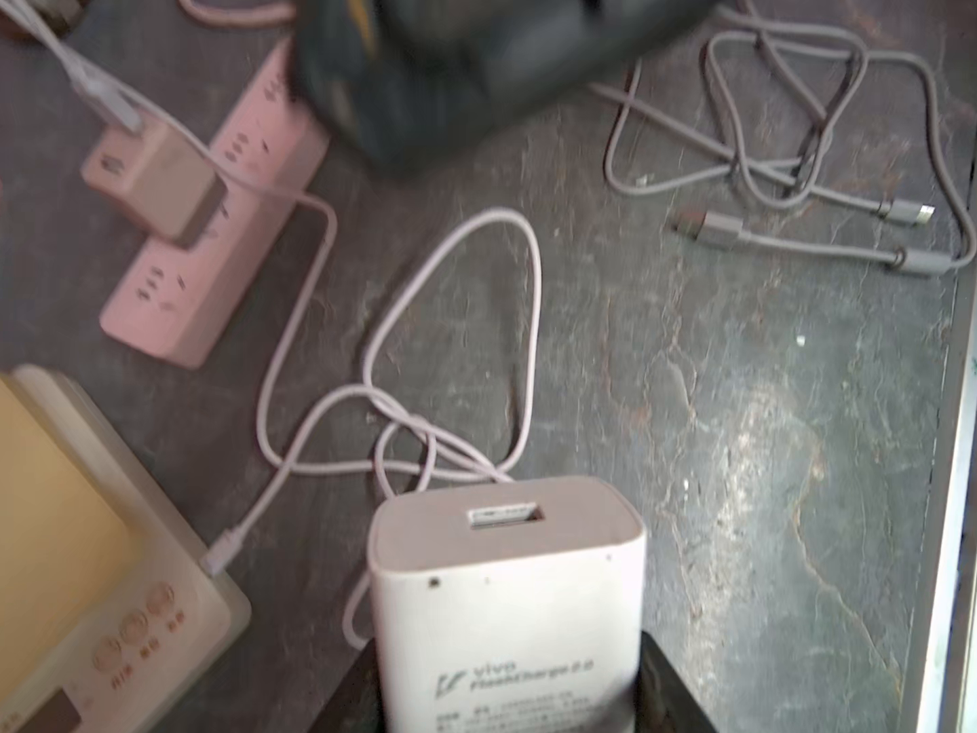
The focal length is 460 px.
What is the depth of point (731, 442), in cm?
24.1
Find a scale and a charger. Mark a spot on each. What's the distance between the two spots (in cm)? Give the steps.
Scale: at (143, 650), depth ≈ 20.3 cm
Charger: at (506, 629), depth ≈ 7.0 cm
Offset across the image ≈ 17.7 cm
Depth offset = 20.3 - 7.0 = 13.3 cm
Distance = √(offset across the image² + depth offset²) = √(17.7² + 13.3²) = 22.1 cm
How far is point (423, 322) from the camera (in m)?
0.26
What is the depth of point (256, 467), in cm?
24.1
